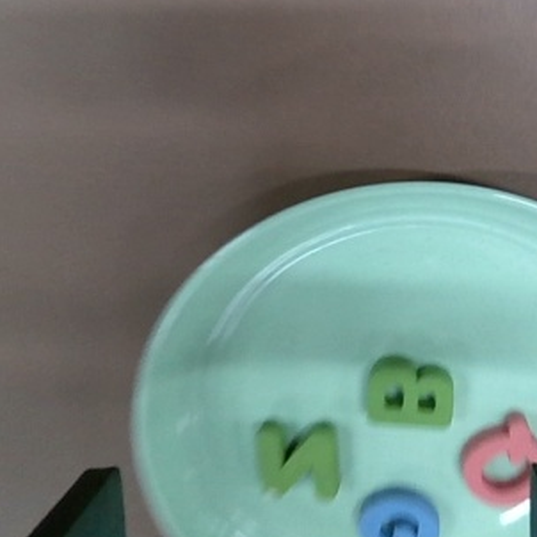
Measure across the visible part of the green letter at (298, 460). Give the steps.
True size ≈ 3.0 cm
Edges: (257, 459), (336, 461)
Size in the image = √((336 − 257)² + (461 − 459)²) = 79 px
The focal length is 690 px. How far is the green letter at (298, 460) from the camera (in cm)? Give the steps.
Depth = focal length × true size ÷ size in the image = 690 × 3.0 ÷ 79 = 26.2 cm
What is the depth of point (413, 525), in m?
0.27
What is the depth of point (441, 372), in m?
0.25
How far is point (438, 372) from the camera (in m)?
0.25
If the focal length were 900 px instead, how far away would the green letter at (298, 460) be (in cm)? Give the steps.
Depth = focal length × true size ÷ size in the image = 900 × 3.0 ÷ 79 = 34.2 cm
